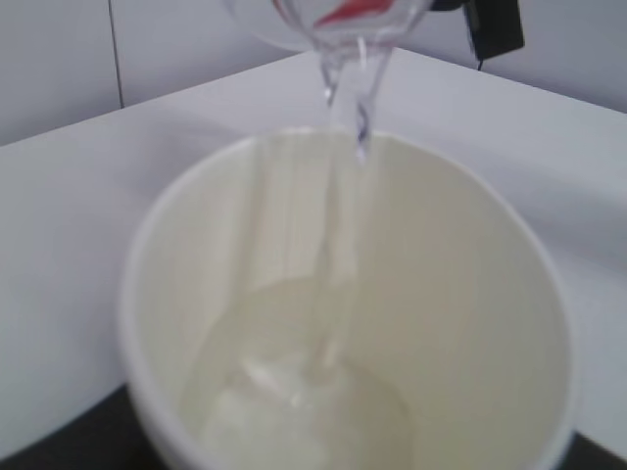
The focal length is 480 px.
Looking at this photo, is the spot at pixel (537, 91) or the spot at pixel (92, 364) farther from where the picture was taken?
spot at pixel (537, 91)
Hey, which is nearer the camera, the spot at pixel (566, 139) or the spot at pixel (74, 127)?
spot at pixel (74, 127)
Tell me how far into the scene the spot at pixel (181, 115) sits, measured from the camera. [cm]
40
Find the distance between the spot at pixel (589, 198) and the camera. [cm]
36
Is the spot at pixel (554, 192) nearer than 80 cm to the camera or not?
yes
